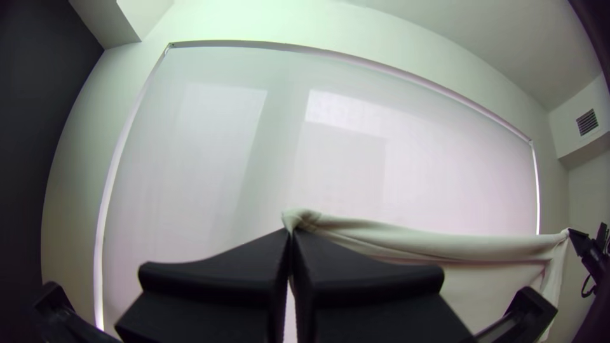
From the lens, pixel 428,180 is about 57.1 cm away.
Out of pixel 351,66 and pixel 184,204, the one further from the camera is pixel 351,66.
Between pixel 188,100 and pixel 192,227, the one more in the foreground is pixel 192,227.
